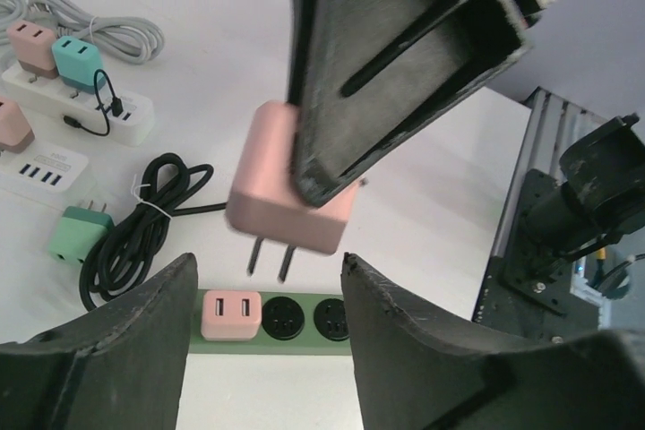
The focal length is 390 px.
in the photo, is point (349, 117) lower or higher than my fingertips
Point (349, 117) is higher in the photo.
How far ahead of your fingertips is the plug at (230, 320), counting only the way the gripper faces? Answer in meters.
0.030 meters.
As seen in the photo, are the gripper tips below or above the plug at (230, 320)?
In the photo, the gripper tips are above the plug at (230, 320).
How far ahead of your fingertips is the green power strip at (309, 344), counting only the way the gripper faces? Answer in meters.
0.036 meters.
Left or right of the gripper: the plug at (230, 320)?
My answer: left.
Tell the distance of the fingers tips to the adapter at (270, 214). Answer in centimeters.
2.7 centimeters in a straight line.
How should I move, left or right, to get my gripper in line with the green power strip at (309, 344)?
Right, as far as I can tell.
